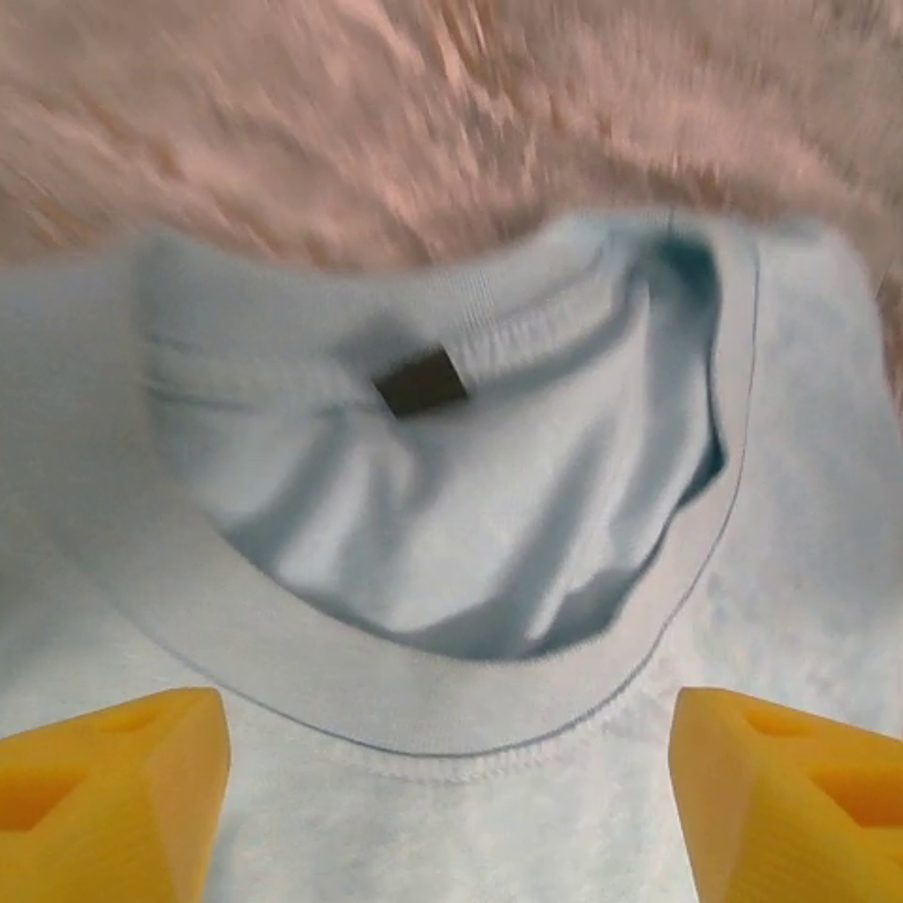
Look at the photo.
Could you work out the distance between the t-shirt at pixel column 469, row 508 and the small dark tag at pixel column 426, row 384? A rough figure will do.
1 inch
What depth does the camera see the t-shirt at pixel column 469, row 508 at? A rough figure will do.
6 inches
